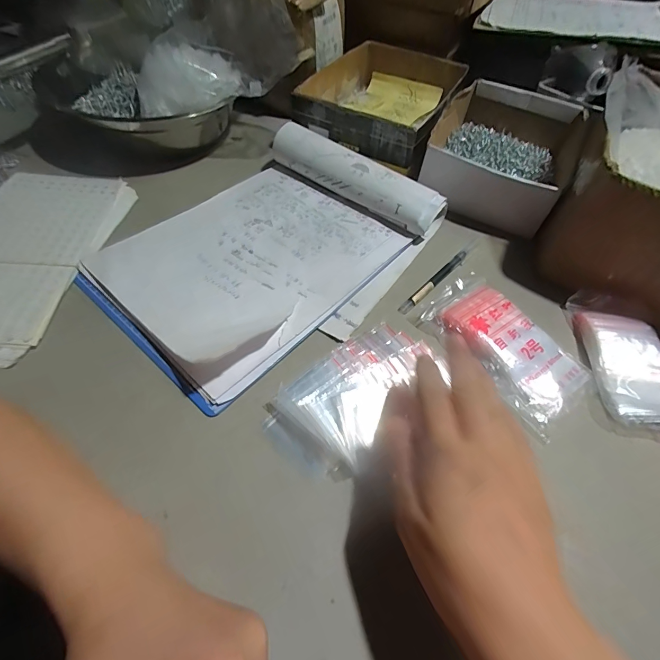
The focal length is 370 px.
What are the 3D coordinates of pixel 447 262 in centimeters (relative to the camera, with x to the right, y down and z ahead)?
(12.9, -7.4, 40.7)

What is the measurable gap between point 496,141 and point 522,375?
1.298 ft

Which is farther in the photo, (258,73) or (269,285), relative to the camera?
(258,73)

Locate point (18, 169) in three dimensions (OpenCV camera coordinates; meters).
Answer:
(-0.407, -0.209, 0.487)

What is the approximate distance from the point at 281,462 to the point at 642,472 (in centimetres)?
27.8

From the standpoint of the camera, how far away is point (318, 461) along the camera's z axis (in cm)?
27.5

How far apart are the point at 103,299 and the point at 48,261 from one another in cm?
7.9

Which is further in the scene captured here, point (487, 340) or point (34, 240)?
point (34, 240)

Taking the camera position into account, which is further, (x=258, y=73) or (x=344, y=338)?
(x=258, y=73)

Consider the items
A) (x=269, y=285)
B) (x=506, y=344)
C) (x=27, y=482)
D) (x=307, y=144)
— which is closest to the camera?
(x=27, y=482)

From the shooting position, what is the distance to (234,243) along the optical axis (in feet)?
1.323

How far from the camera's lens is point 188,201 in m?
0.483

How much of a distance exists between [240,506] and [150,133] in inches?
18.03

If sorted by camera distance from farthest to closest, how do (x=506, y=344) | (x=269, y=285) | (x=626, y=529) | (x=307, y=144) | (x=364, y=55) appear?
(x=364, y=55) → (x=307, y=144) → (x=269, y=285) → (x=506, y=344) → (x=626, y=529)

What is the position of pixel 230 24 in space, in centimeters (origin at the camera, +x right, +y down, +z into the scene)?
(-13.3, -40.8, 49.8)

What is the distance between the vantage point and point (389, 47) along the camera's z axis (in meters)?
0.599

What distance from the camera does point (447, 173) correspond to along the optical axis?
0.455 metres

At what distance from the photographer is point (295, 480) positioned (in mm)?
267

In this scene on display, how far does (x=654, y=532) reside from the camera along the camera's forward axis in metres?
0.262

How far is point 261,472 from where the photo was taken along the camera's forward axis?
0.268m

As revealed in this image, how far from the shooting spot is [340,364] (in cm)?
31.7

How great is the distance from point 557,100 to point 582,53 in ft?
0.215

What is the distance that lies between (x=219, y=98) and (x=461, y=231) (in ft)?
1.117
